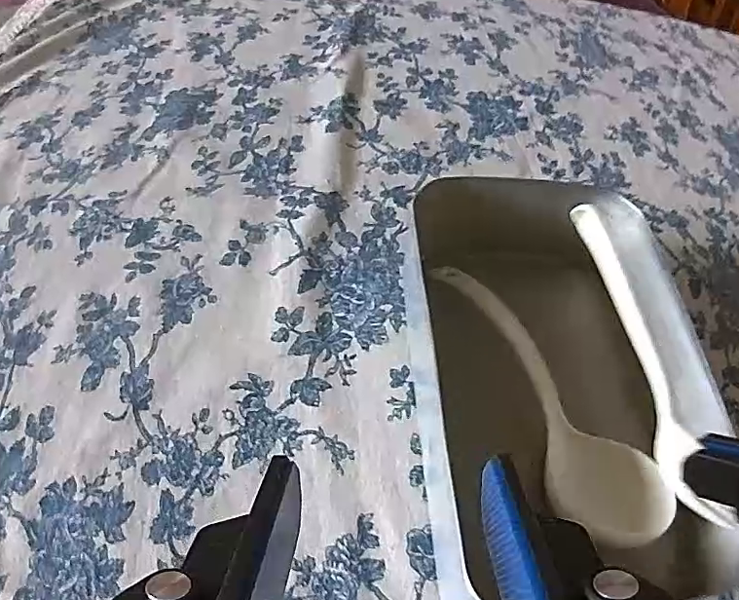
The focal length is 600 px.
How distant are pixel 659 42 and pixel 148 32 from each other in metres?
0.540

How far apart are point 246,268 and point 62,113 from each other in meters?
0.237

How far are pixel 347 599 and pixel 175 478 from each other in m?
0.089

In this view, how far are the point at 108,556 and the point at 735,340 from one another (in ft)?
1.144

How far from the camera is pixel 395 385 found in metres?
0.277

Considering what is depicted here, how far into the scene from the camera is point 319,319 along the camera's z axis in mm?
298

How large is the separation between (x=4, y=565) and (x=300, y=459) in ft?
0.470

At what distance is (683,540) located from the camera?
0.736ft

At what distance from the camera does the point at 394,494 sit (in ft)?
0.796

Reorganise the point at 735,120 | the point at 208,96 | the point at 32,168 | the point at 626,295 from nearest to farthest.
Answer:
the point at 626,295, the point at 32,168, the point at 208,96, the point at 735,120

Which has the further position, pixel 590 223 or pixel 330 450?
pixel 590 223

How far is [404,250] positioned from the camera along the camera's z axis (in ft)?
0.864

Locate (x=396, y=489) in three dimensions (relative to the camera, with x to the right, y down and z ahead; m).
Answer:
(0.011, 0.080, 0.244)

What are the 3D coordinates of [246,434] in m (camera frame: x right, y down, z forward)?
(-0.054, 0.059, 0.256)

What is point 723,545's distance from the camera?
0.200 metres

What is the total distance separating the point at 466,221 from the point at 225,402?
15.2 cm

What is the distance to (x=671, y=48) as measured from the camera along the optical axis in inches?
22.48

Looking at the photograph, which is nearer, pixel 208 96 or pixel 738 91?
pixel 208 96

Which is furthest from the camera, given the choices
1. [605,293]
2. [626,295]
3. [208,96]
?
[208,96]

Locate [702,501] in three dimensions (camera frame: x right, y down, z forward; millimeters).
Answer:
(112, 67, 171)

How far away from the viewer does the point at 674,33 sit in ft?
1.978

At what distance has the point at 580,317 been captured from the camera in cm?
30.9

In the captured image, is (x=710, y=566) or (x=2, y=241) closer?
(x=710, y=566)
